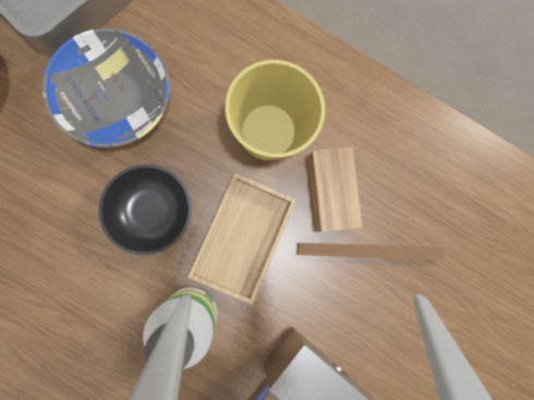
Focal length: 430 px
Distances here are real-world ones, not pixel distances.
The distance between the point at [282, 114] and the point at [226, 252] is 0.15 meters.
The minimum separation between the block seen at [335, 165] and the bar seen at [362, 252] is 0.01 meters.
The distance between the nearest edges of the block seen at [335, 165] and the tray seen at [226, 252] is 0.02 meters.
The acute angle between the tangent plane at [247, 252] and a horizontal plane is 0 degrees.
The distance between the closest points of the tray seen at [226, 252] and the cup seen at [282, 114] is 0.02 meters.
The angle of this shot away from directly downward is 7 degrees.
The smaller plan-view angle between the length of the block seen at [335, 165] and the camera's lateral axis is 84 degrees.
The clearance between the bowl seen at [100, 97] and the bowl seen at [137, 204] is 0.02 meters.
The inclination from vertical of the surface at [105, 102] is 90 degrees.
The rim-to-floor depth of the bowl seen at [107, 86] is 0.03 meters.
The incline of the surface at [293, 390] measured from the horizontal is 0 degrees.
